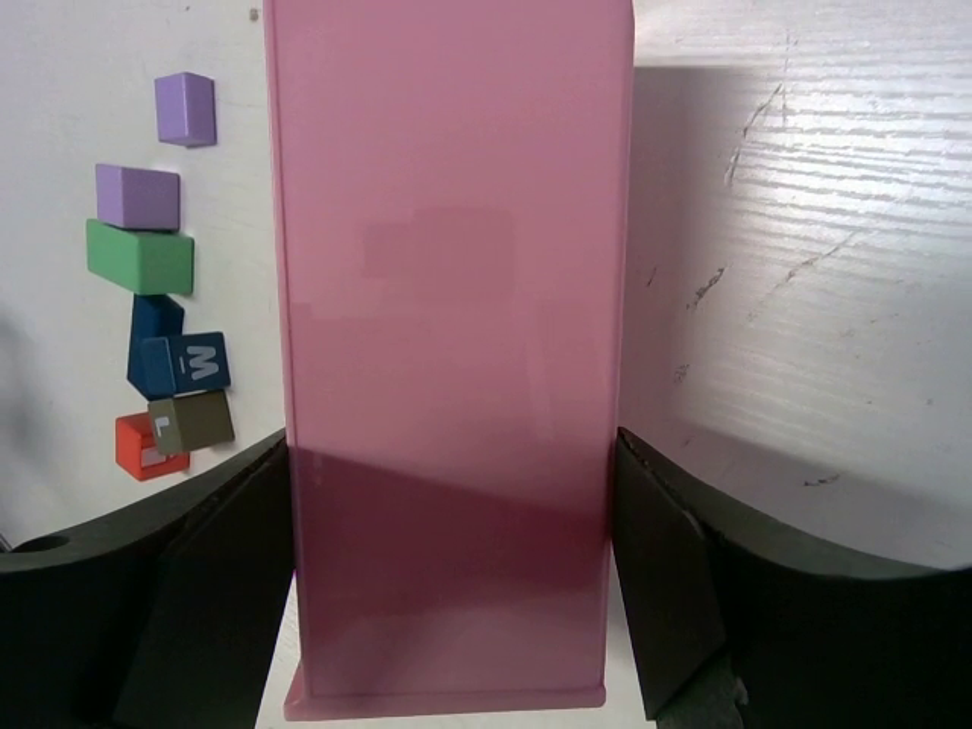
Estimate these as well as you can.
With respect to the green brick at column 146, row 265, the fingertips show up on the right side of the frame.
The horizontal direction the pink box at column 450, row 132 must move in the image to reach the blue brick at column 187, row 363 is left.
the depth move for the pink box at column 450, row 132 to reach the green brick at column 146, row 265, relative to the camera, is farther
